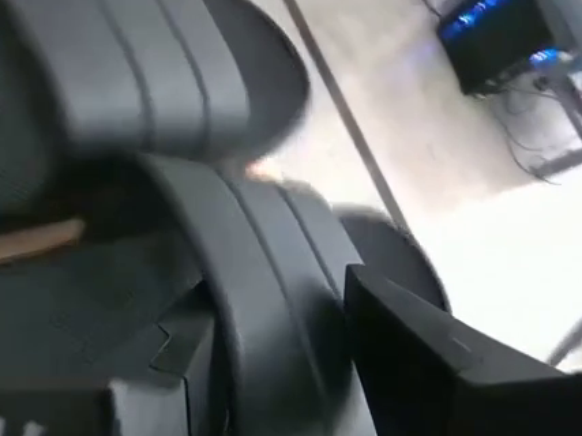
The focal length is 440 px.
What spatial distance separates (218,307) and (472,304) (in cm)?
207.5

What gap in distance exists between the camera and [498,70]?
8.125ft

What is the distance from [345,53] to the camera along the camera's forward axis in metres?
2.07

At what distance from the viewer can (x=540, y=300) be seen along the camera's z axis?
2.28 meters

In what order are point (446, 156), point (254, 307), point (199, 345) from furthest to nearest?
point (446, 156)
point (254, 307)
point (199, 345)

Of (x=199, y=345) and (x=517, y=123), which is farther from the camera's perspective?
(x=517, y=123)

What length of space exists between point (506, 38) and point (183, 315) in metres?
2.79

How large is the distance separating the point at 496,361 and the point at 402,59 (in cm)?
248.4

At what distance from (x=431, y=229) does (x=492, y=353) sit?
6.552ft

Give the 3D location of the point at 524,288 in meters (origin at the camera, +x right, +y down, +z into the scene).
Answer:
(1.121, 0.338, 2.236)

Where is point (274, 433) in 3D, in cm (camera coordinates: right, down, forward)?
(-0.3, 4.1, 8.4)

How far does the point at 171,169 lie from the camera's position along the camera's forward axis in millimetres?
97

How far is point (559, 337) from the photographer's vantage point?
89.48 inches

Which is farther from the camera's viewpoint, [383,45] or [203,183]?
[383,45]

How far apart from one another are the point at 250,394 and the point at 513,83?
3.09 m

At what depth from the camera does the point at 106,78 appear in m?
0.13

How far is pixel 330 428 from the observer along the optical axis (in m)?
0.09

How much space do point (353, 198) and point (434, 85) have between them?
1037mm

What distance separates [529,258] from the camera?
236.5 centimetres

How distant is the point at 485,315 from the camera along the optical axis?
78.70 inches

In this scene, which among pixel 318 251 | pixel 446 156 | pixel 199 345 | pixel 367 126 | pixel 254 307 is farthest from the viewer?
pixel 446 156

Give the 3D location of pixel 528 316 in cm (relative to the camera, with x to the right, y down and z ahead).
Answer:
(110.9, 46.4, 217.7)

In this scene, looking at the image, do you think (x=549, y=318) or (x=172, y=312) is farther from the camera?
(x=549, y=318)
